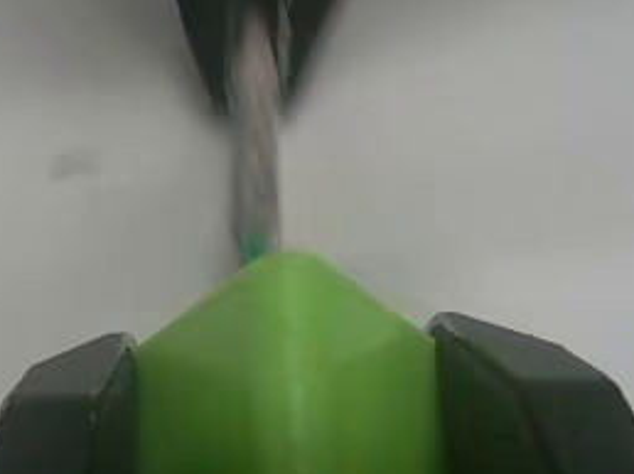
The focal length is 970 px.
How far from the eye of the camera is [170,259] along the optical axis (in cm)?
10.9

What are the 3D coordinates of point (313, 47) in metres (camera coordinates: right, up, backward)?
(-0.001, 0.023, -0.118)

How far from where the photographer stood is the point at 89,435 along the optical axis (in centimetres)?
7.0

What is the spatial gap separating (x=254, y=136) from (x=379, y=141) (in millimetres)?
15

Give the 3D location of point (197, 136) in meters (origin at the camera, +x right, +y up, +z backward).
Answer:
(-0.014, 0.012, -0.115)

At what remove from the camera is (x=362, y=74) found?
0.392ft

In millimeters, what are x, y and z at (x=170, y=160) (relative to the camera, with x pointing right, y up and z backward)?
(-17, 9, -114)

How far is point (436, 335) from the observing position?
3.65 inches

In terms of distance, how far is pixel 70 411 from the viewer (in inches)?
2.82

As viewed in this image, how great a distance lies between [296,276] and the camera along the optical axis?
0.089 m

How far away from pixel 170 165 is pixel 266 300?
0.106 feet

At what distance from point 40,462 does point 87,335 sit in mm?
38

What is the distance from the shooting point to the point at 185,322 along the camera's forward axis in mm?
91

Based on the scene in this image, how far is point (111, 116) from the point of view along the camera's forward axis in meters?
0.116

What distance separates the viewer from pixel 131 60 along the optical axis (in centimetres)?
11.9
